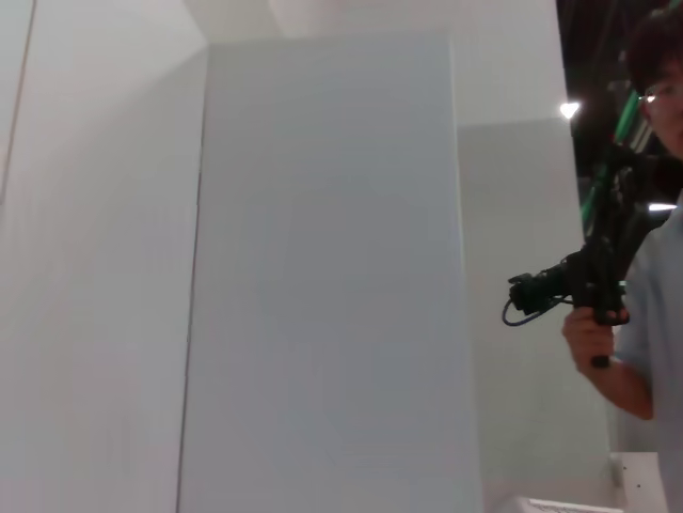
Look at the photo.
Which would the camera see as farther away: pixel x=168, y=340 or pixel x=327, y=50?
Pixel x=327, y=50

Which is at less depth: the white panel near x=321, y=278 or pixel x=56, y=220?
Pixel x=56, y=220

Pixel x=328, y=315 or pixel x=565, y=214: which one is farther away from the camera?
Pixel x=565, y=214

